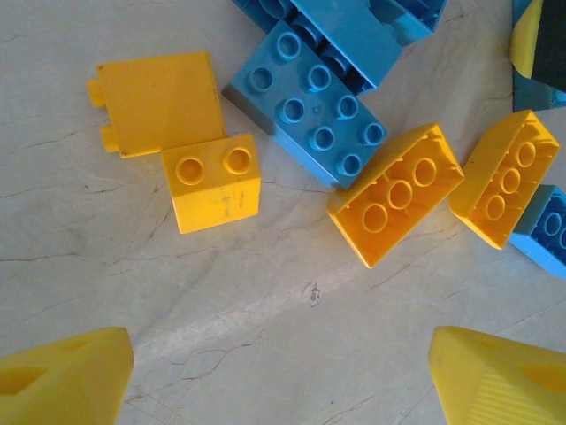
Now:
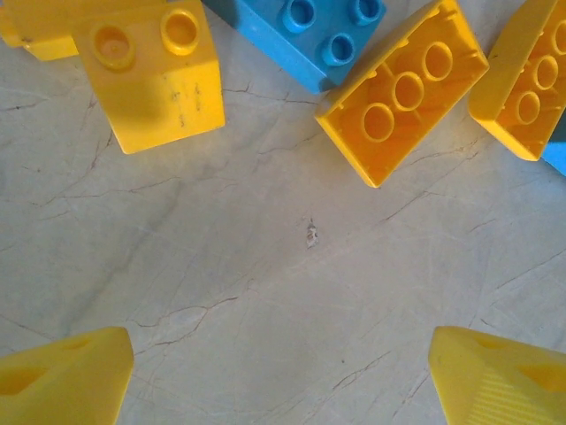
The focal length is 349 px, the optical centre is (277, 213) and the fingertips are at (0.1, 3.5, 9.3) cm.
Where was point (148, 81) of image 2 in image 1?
[209, 190]
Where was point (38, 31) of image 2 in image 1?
[132, 146]
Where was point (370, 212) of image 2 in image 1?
[363, 280]
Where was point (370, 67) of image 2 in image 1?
[373, 177]
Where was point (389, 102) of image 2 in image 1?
[385, 202]
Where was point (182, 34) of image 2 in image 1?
[239, 161]
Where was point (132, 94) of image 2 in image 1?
[196, 199]
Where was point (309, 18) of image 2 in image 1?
[328, 143]
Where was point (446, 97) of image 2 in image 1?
[429, 199]
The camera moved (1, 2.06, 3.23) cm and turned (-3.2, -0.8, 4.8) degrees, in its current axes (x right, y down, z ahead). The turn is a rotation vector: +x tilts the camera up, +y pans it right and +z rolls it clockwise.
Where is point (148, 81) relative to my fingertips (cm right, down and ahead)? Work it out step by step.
In image 1: (209, 190)
Lens distortion: small
Corrected for the turn = (209, 190) rotated by (3.2, 0.8, -4.8) degrees = (211, 176)
Disparity in y = 176 - 81 = 95 px
Pixels from centre = 176 - 213 = -37 px
Depth = (focal length * move down - pixels from centre * move ahead) / disparity = (349 * 2.06 - (-37) * 3.23) / 95 = (718.94 - (-119.51)) / 95 = 838.45 / 95 = 8.8 cm
Right of the camera = (x - centre x) * depth / focal length = (148 - 277) * 8.8 / 349 = -3.3 cm
Down from the camera = (y - centre y) * depth / focal length = (81 - 213) * 8.8 / 349 = -3.3 cm
From the fingertips = (right, down, depth) - fingertips = (-3.3, -3.3, 8.8) - (0.1, 3.5, 9.3) = (-3.4, -6.8, -0.5) cm
Between the fingers? no
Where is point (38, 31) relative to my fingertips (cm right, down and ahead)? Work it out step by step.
In image 1: (132, 146)
Lens distortion: small
Corrected for the turn = (132, 146) rotated by (3.2, 0.8, -4.8) degrees = (130, 138)
Disparity in y = 138 - 31 = 107 px
Pixels from centre = 138 - 213 = -75 px
Depth = (focal length * move down - pixels from centre * move ahead) / disparity = (349 * 2.06 - (-75) * 3.23) / 107 = (718.94 - (-242.25)) / 107 = 961.19 / 107 = 9.0 cm
Right of the camera ~ -6.3 cm
Down from the camera ~ -4.8 cm
From the fingertips = (right, down, depth) - fingertips = (-6.3, -4.8, 9.0) - (0.1, 3.5, 9.3) = (-6.4, -8.3, -0.3) cm
Between the fingers? no
